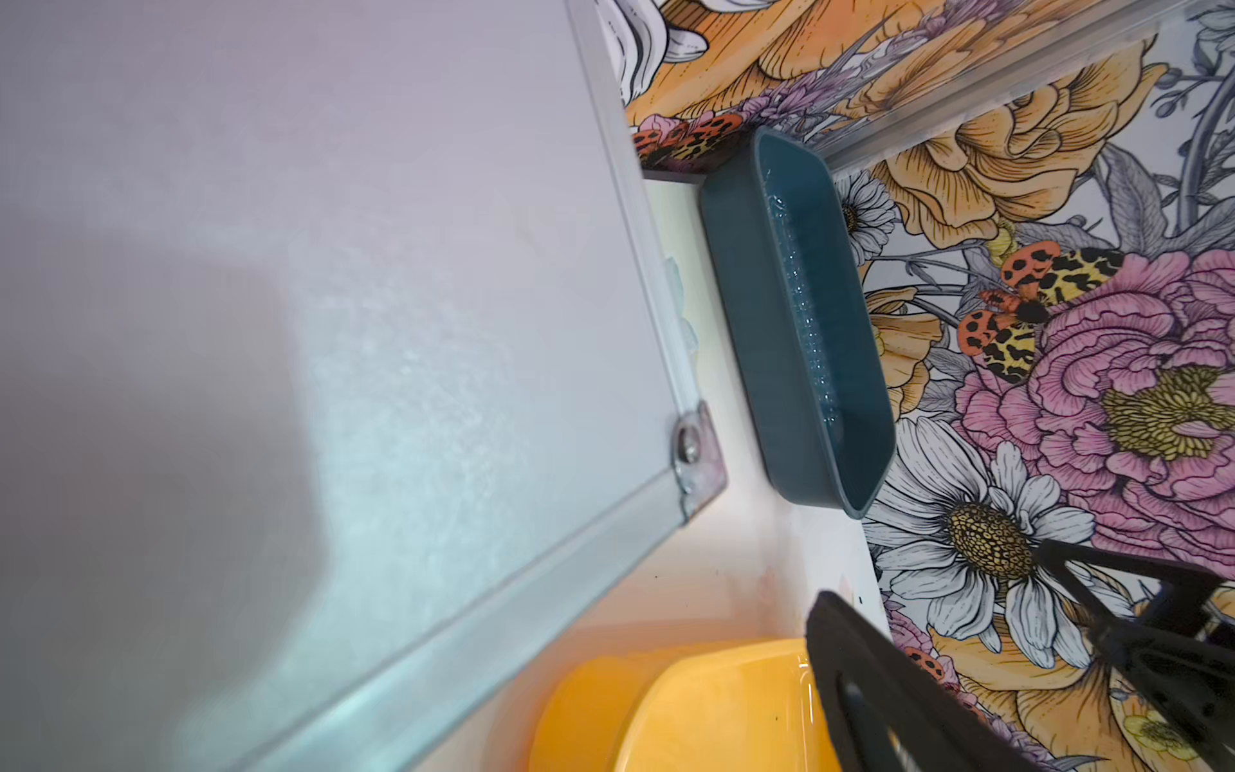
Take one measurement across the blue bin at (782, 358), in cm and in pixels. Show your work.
Real size ~ 31.6 cm
Opposite edges: (752, 138), (849, 515)
Apparent size = sqrt((849 - 752)**2 + (515 - 138)**2) = 389 px
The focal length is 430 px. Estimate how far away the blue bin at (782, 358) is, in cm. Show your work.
Distance from the camera = focal length * real size / apparent size = 430 * 31.6 / 389 = 34.9 cm
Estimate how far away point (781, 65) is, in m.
0.31
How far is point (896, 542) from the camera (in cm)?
66.4
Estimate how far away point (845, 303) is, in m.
0.56
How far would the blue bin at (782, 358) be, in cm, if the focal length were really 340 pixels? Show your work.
Distance from the camera = focal length * real size / apparent size = 340 * 31.6 / 389 = 27.6 cm
